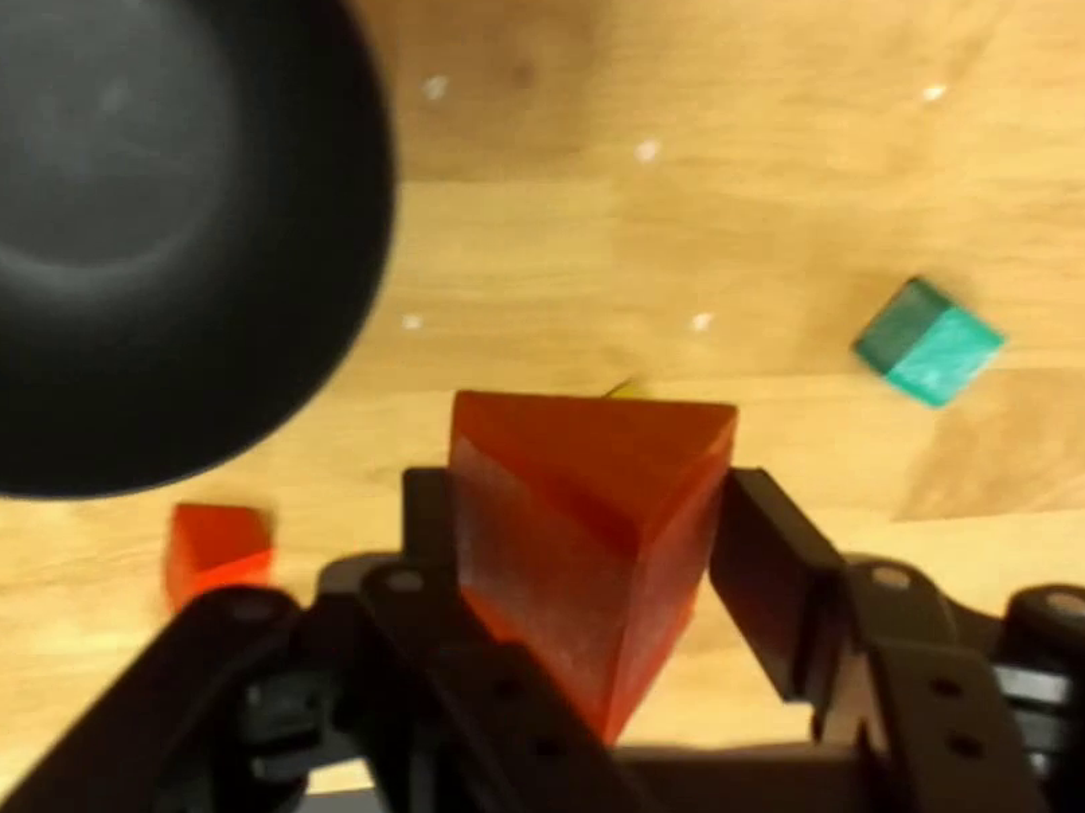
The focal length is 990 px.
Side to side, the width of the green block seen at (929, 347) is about 4.0 centimeters.
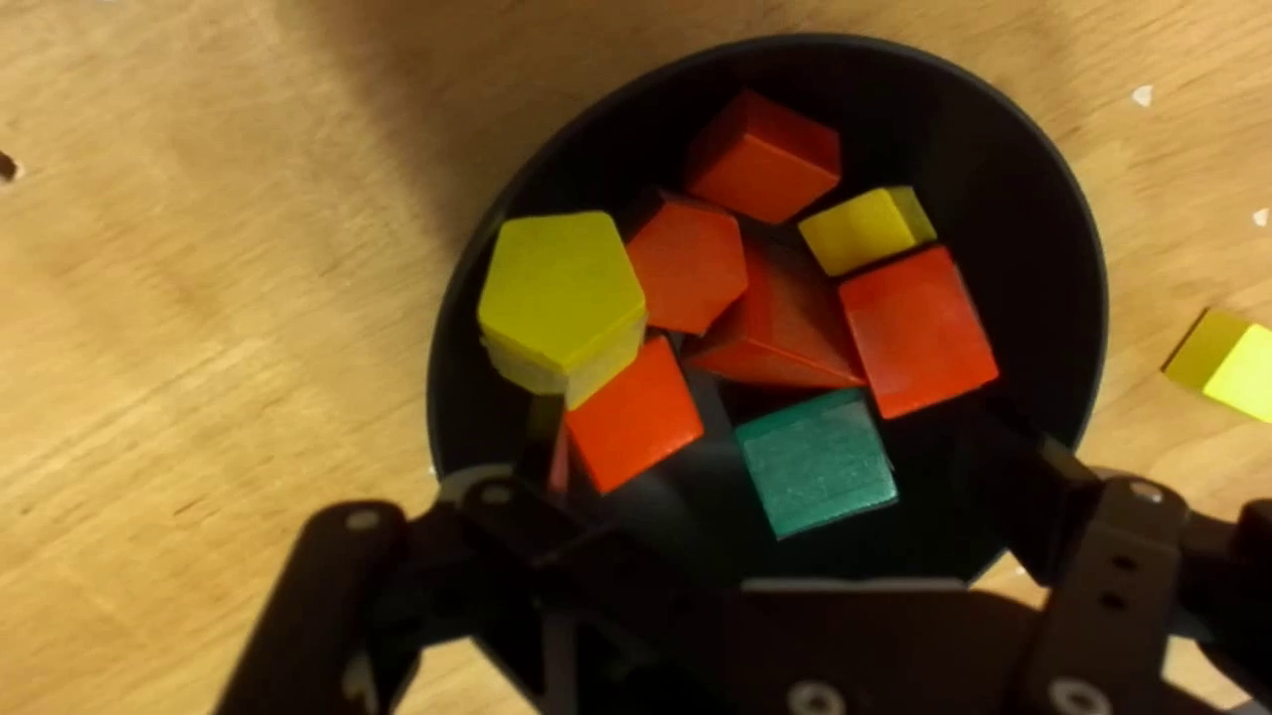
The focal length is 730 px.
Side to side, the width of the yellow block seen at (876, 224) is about 1.9 centimeters.
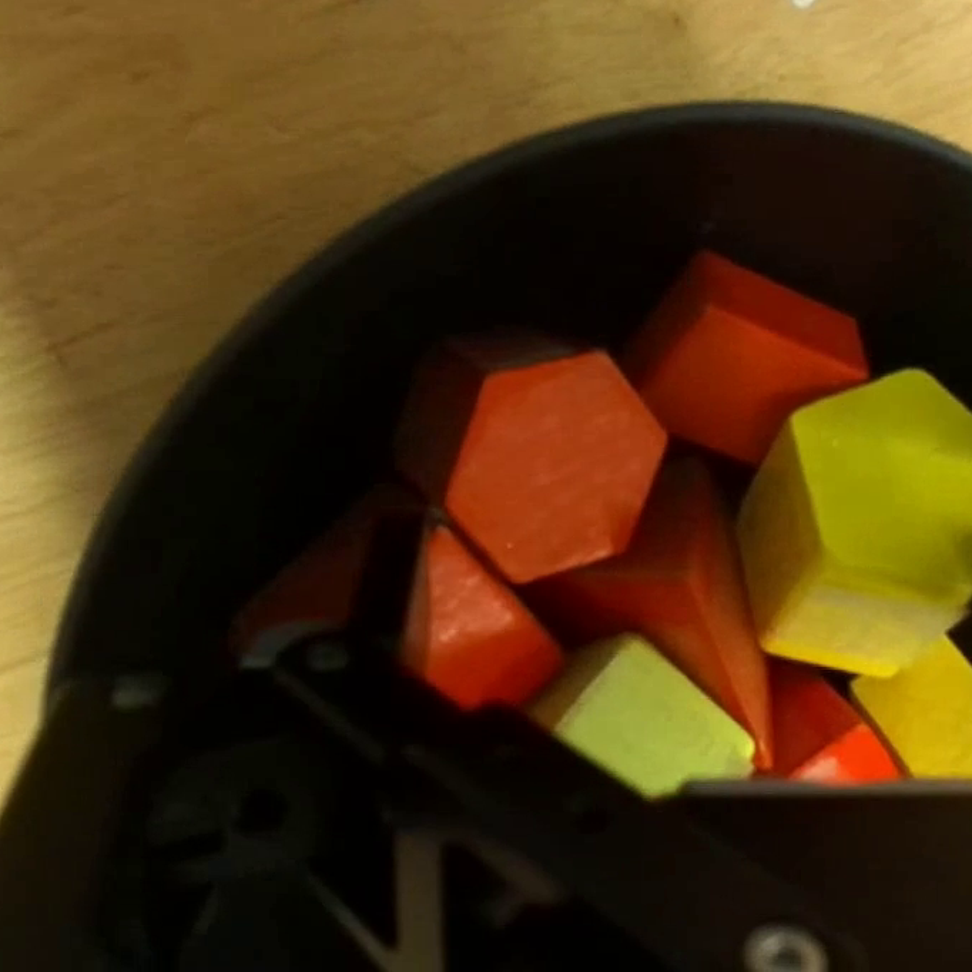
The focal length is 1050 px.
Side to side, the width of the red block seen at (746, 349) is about 3.0 centimeters.
